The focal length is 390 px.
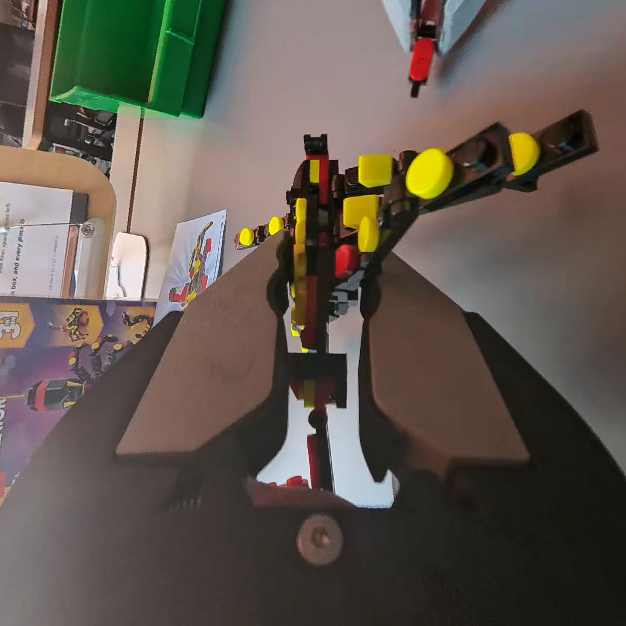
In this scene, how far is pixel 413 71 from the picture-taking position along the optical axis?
0.15 metres

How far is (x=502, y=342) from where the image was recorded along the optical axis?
85 mm

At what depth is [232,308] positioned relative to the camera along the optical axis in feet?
0.32

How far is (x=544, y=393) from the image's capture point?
75 mm

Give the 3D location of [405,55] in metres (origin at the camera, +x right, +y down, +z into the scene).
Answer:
(0.045, -0.123, 0.168)

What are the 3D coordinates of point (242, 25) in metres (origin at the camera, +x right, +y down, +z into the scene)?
(-0.057, -0.242, 0.298)

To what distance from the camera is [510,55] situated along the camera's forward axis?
13.1cm

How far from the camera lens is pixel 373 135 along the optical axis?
7.24 inches

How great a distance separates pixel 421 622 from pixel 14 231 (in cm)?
46.2

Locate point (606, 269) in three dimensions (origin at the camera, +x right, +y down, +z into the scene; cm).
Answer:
(8.8, -1.4, 11.1)

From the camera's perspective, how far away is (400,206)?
0.236 feet

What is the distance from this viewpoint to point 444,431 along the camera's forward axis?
6.9cm

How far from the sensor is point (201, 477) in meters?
0.07
